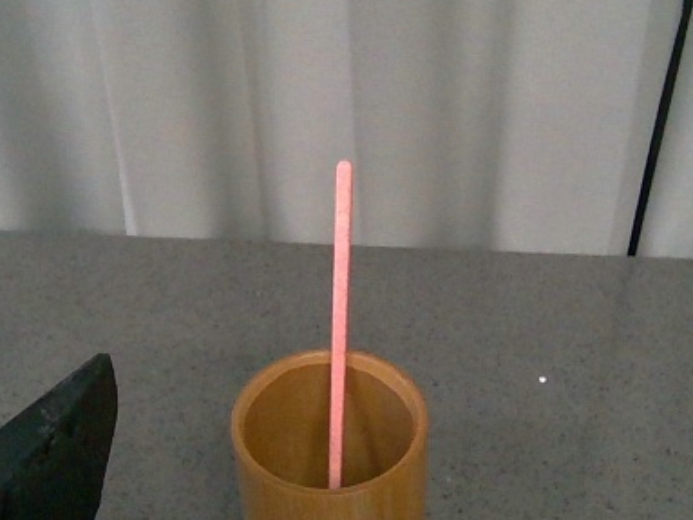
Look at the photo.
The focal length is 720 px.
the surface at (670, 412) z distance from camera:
48.0 cm
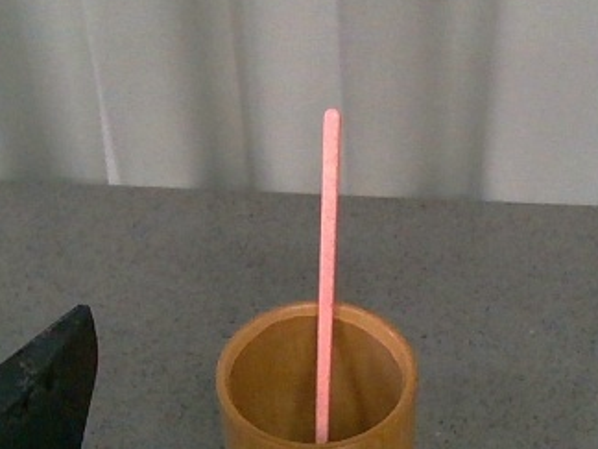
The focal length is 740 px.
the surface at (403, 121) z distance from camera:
61.8 cm
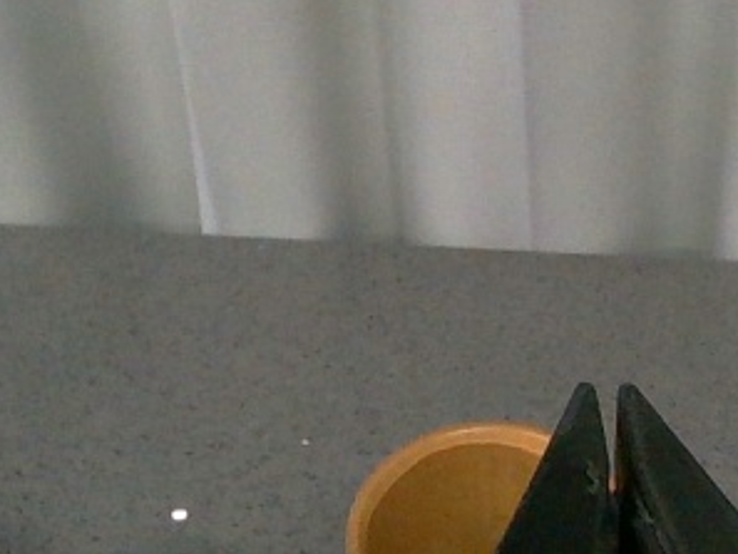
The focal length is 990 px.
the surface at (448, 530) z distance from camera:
32.7 cm
